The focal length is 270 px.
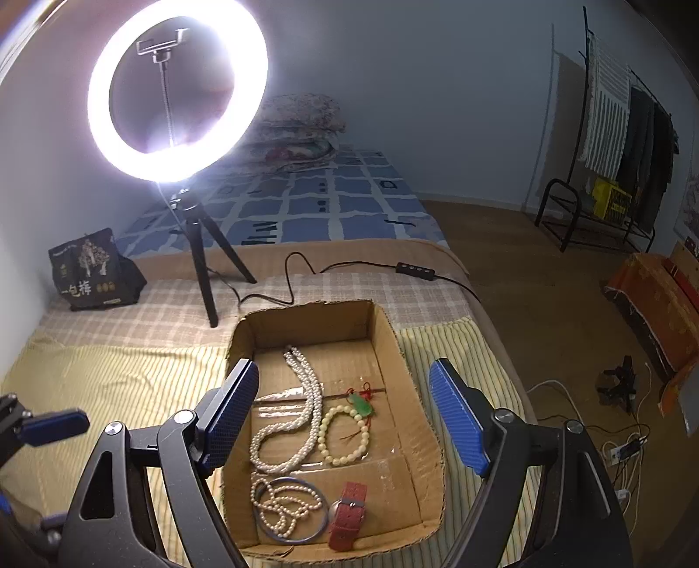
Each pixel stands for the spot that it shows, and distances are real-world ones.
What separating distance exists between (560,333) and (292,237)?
0.996 m

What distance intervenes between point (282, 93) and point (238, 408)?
1.584 metres

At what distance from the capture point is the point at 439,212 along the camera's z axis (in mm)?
1486

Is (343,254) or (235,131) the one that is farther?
(343,254)

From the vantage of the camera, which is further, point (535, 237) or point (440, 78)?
point (535, 237)

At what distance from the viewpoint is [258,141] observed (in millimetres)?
907

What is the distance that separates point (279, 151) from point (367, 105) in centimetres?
68.4

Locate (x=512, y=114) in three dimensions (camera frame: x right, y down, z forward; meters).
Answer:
(1.079, -1.124, 1.189)

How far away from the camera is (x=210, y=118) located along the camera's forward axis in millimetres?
240

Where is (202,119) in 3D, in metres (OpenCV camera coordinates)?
(-0.168, -0.203, 0.238)

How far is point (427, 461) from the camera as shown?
195 millimetres

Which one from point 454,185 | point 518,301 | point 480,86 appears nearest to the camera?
point 518,301

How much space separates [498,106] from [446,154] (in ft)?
1.680

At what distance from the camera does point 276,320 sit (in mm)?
314

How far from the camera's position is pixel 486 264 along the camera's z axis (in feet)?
3.621

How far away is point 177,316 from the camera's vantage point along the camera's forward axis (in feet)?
1.251

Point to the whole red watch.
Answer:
(347,515)

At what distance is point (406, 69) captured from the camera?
108.7 cm
